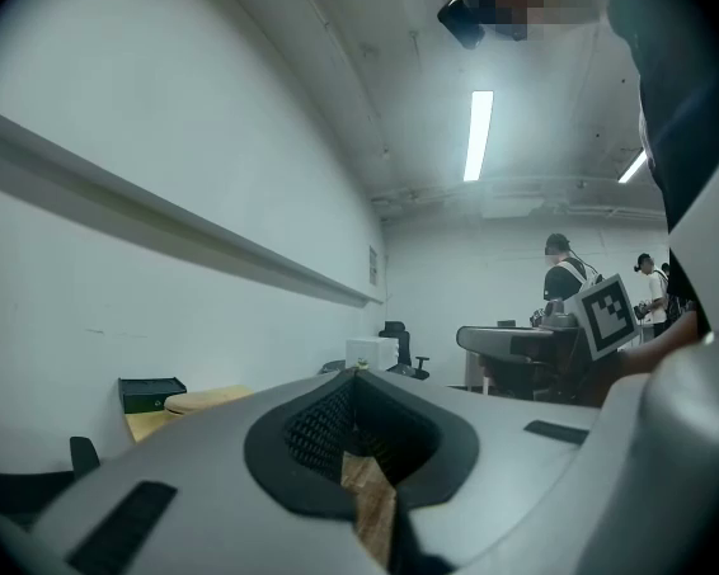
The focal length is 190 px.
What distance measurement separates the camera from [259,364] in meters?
1.023

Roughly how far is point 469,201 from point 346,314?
2.906 meters

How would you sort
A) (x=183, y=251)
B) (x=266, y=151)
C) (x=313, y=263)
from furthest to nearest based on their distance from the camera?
(x=313, y=263) > (x=266, y=151) > (x=183, y=251)

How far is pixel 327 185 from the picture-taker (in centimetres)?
157.6

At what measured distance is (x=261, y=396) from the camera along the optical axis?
0.075 metres

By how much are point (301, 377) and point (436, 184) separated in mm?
2951

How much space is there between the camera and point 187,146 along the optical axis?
0.479m

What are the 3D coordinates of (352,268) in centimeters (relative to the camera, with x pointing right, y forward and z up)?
(-7.3, 202.1, 20.3)

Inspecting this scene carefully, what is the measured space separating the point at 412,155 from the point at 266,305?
2.350m

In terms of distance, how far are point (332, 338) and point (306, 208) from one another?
1.223 meters

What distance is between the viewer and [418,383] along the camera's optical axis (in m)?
0.091

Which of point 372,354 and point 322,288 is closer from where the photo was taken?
point 372,354

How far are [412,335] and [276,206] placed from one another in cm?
274.4

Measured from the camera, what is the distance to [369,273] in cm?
255.5

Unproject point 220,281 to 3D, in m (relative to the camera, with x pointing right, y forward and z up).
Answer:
(-0.692, 0.823, 0.028)

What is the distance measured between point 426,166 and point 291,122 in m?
1.829

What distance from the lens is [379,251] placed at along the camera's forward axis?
10.055 ft

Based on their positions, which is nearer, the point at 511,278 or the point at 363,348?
the point at 363,348

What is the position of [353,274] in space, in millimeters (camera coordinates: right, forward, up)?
(-60, 2052, 137)

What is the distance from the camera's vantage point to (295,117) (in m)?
1.130

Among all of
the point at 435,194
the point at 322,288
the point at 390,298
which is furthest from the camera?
the point at 390,298

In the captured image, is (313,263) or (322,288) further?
(322,288)

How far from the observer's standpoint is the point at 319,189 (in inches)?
57.60
